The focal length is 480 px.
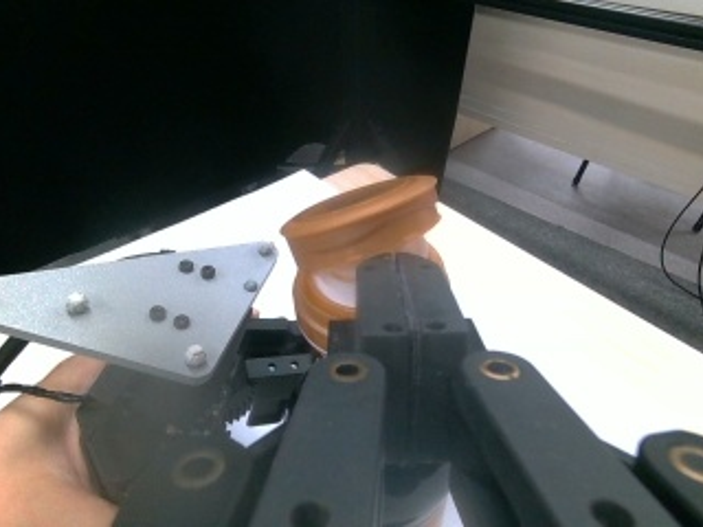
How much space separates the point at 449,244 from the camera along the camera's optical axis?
0.52 m

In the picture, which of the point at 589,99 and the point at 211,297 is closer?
the point at 211,297

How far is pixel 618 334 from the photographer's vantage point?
41.8 cm

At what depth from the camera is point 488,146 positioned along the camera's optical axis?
2.04 metres

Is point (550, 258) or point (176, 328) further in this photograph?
point (550, 258)

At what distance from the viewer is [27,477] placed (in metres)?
0.15

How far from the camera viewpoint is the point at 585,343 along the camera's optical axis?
1.359 ft

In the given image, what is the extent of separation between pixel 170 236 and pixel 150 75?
59.7 cm

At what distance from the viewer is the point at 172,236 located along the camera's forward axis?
0.52 m

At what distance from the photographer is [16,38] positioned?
78.2 cm

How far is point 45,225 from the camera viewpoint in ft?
3.30

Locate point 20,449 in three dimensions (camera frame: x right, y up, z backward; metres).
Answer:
(-0.105, -0.059, -0.151)

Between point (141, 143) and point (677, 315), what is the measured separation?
1431 mm

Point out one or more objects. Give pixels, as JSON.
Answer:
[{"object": "cap", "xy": [359, 236]}]

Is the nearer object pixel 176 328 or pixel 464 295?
pixel 176 328

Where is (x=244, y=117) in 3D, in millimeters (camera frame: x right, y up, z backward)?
(-258, 354, -1155)

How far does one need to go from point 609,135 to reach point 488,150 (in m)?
0.69

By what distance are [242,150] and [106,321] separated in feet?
3.81
